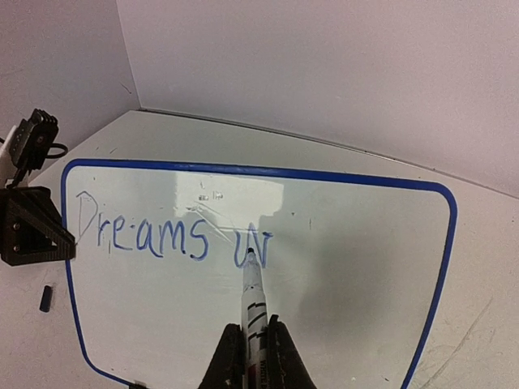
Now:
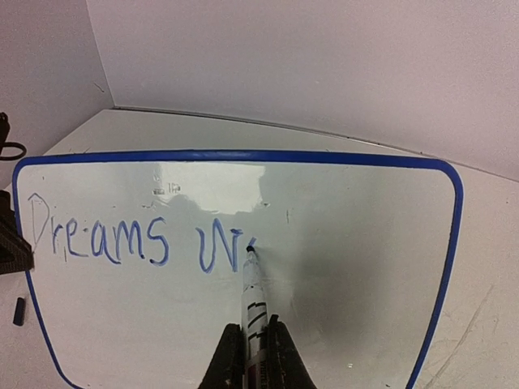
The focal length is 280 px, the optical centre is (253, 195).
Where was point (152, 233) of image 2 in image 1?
[194, 232]
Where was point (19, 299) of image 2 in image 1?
[46, 287]
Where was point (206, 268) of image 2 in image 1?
[239, 264]
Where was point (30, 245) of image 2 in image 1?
[74, 237]
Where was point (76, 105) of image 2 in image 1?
[104, 105]
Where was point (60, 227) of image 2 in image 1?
[107, 222]
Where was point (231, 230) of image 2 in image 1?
[263, 233]
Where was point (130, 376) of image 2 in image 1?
[157, 359]
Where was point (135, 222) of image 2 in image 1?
[180, 222]
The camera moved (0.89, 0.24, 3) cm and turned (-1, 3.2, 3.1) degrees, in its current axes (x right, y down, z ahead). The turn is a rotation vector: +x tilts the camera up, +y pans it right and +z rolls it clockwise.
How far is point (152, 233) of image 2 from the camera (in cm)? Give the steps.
Same point in image 1: (194, 232)
Lens distortion: too large to triangulate
Estimated depth: about 14.4 cm
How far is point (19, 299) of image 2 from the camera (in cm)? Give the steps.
Same point in image 1: (46, 287)
Lens distortion: too large to triangulate
Estimated depth: about 27.4 cm
